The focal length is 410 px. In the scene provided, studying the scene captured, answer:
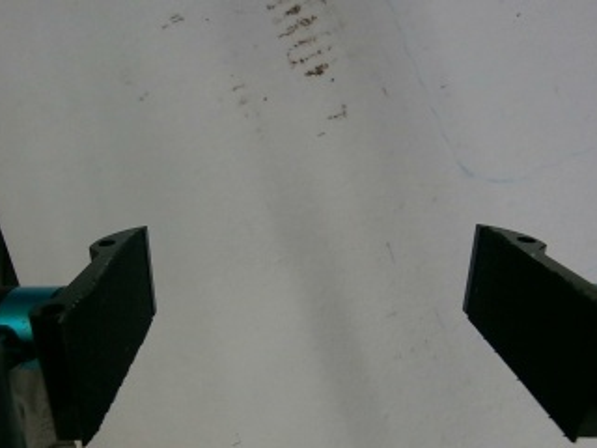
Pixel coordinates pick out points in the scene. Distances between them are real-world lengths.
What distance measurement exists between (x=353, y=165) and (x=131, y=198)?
0.491ft

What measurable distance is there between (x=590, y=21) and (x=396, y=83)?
0.136 m

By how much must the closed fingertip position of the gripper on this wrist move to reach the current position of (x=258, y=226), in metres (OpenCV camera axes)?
(-0.027, -0.005, 0.154)

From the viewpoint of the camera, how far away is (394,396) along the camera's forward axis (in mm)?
266

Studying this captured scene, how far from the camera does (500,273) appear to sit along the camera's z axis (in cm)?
9.5

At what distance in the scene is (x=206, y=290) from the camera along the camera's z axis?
262 mm

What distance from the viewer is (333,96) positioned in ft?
0.900

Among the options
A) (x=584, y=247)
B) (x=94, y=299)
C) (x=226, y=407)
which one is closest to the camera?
(x=94, y=299)

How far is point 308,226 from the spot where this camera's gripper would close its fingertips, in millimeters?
156

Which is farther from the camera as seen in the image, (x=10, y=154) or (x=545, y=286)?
(x=10, y=154)

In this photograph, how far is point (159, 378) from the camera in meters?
0.257

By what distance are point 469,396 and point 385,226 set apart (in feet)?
0.398

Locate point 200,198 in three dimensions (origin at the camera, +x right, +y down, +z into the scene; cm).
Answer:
(-6.6, -1.7, 26.6)

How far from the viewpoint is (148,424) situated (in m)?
0.254

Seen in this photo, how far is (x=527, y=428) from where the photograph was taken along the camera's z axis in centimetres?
27.0

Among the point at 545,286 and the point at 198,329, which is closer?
the point at 545,286

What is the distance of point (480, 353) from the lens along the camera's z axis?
0.271 meters

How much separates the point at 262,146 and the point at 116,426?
0.206m

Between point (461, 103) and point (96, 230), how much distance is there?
0.847 ft

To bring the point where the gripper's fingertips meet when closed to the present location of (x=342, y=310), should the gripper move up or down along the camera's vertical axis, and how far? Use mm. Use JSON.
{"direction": "down", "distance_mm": 50}

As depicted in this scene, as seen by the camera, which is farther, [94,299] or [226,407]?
[226,407]

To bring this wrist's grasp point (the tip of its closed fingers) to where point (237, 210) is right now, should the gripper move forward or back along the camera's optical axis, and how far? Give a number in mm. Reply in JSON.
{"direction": "forward", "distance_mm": 154}

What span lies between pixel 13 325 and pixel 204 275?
19.8 cm

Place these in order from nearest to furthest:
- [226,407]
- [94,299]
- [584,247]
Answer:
[94,299] < [226,407] < [584,247]

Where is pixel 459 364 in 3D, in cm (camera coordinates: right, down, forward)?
(10.3, 9.1, 27.0)

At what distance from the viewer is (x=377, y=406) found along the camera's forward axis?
10.43 inches

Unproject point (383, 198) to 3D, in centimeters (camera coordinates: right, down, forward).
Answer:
(5.5, -1.7, 27.2)
